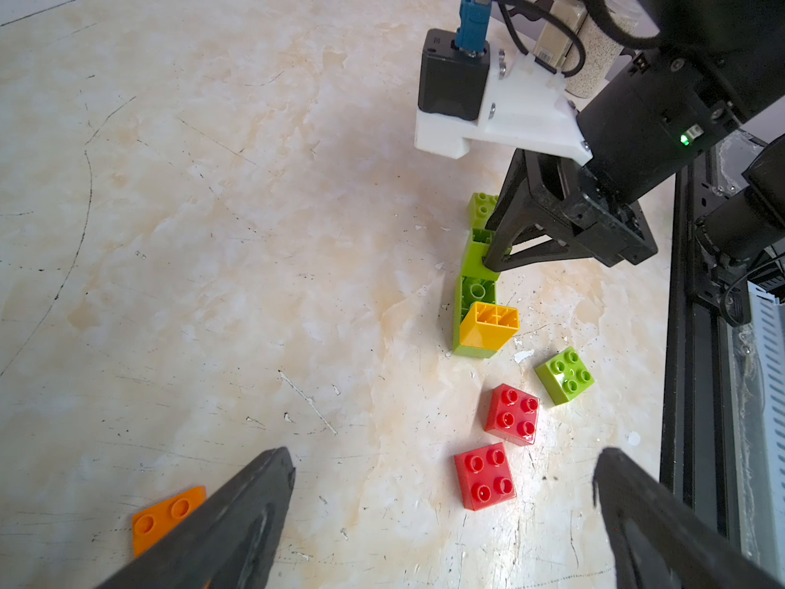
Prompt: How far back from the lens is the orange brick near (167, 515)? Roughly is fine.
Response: About 18 centimeters from the camera.

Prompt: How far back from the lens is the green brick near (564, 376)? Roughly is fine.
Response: About 26 centimeters from the camera.

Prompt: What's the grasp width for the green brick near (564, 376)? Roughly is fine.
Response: It's about 4 centimeters across.

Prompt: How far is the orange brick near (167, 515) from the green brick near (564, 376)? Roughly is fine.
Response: 27 centimeters or so.

